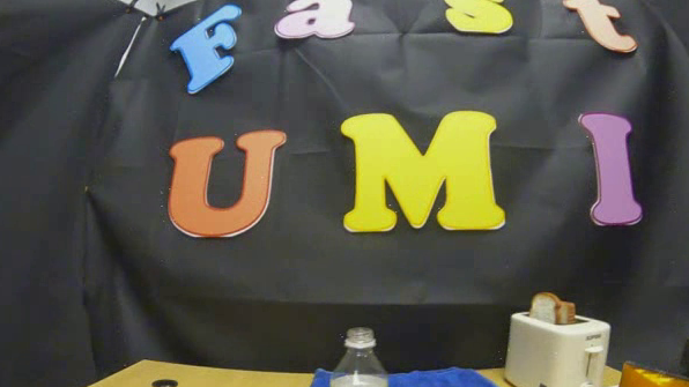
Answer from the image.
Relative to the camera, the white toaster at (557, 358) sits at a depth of 44 cm.
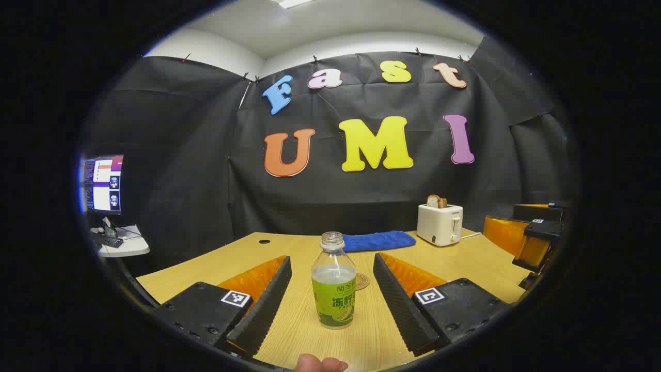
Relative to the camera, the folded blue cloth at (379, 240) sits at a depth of 55 cm.
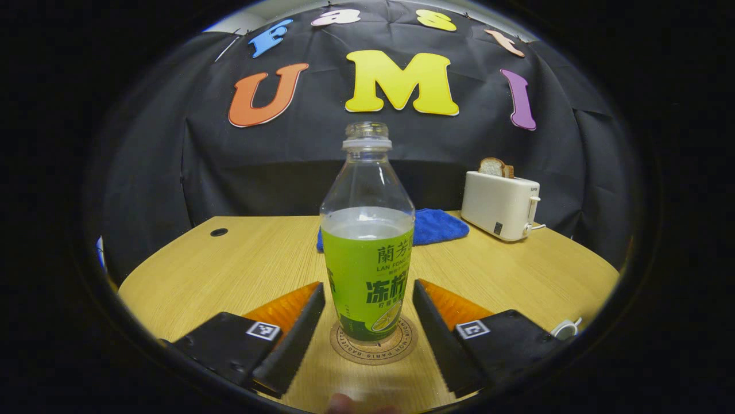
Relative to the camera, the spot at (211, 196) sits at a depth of 47 cm.
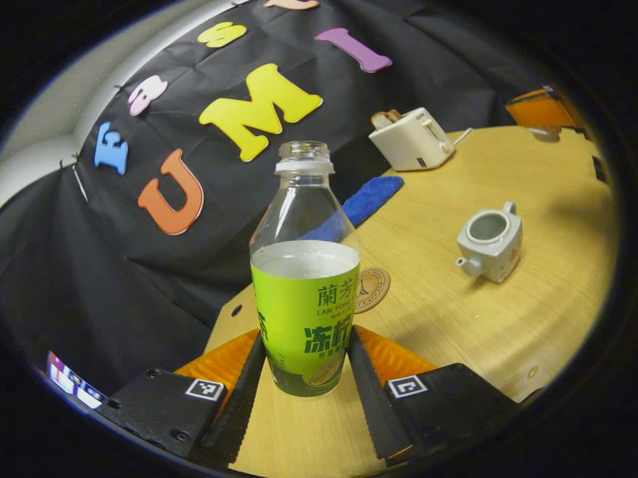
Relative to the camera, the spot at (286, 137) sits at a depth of 54 cm.
